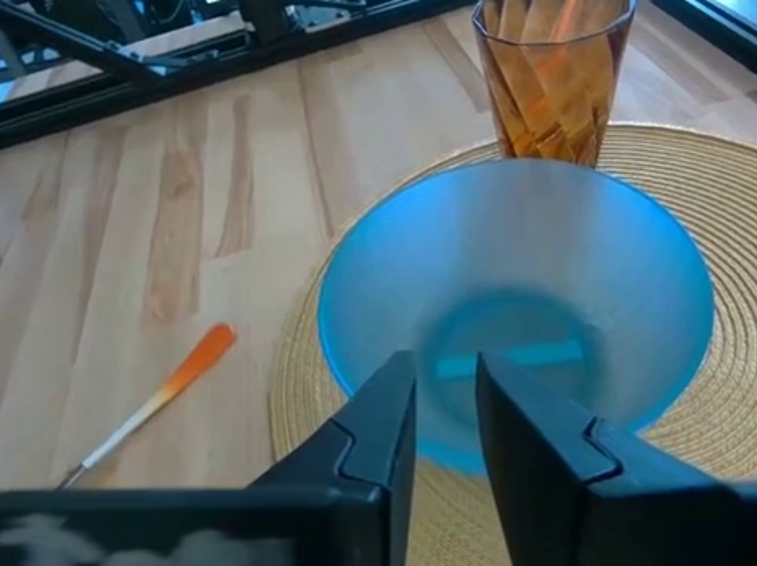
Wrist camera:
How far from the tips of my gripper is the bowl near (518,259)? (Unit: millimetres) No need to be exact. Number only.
214
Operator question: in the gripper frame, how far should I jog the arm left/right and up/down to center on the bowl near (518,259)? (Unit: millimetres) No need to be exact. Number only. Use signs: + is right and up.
(54, -37)
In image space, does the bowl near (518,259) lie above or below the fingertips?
above
